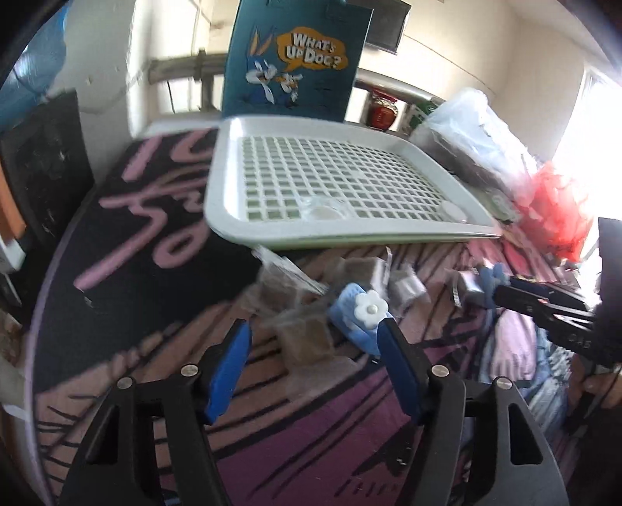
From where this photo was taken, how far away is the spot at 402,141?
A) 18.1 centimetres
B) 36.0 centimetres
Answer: B) 36.0 centimetres
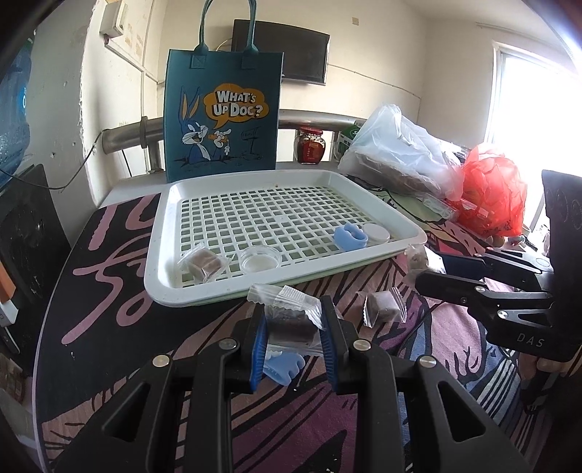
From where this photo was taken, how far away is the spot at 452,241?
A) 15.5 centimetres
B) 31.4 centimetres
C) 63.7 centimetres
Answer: B) 31.4 centimetres
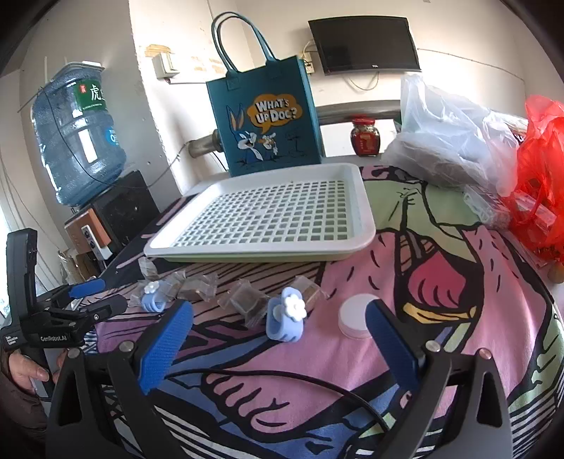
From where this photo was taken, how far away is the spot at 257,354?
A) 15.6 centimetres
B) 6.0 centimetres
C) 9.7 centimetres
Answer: A) 15.6 centimetres
